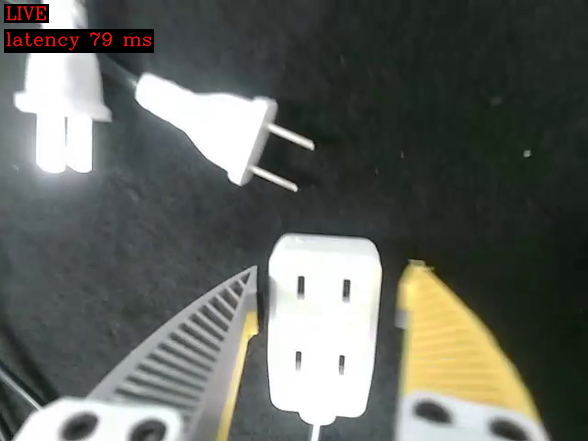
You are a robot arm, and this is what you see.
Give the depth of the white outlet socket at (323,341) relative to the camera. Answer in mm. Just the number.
112
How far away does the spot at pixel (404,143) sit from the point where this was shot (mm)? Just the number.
120
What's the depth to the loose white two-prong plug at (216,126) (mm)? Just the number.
116
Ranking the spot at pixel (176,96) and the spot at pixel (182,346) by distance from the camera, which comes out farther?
spot at pixel (176,96)
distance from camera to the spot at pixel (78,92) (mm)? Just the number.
117
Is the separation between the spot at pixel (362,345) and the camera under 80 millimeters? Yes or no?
No.
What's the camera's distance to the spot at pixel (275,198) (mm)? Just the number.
128
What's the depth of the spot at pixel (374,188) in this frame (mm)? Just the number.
123
